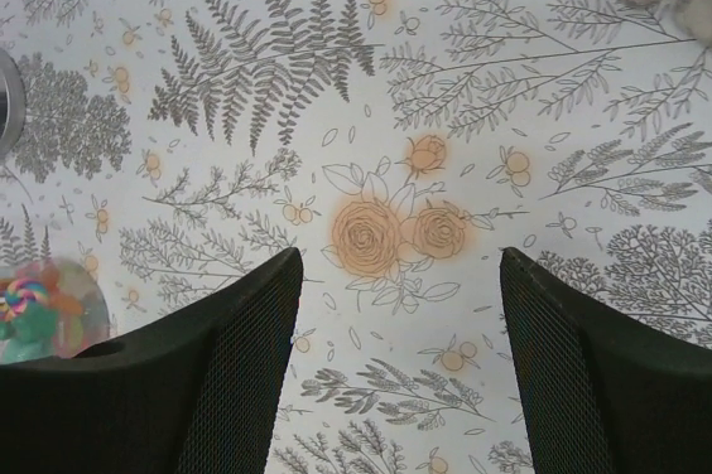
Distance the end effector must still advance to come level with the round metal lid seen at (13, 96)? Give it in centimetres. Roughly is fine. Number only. 19
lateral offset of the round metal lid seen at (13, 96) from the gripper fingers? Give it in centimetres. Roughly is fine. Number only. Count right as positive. -28
